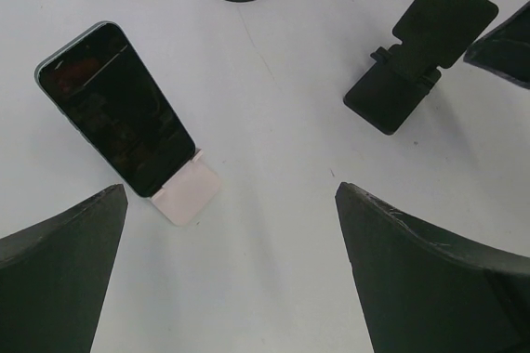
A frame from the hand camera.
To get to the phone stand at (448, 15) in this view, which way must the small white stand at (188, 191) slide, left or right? right
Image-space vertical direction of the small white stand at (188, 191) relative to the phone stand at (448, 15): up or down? down
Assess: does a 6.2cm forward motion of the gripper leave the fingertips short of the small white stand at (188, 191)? yes
